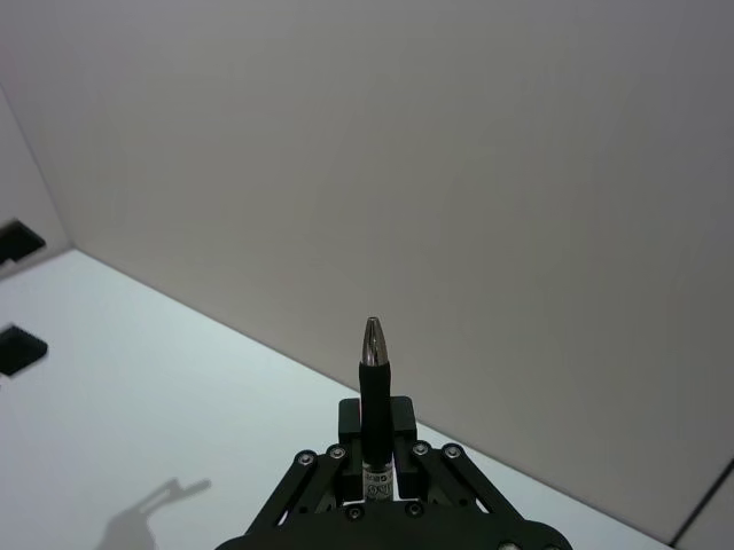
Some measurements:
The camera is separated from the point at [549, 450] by 431mm.
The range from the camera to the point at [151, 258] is 709mm.
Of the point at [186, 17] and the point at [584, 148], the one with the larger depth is the point at [186, 17].
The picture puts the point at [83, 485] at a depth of 484mm.
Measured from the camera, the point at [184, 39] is 427mm away.
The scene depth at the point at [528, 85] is 279mm.
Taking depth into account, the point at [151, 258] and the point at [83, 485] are 341mm apart.
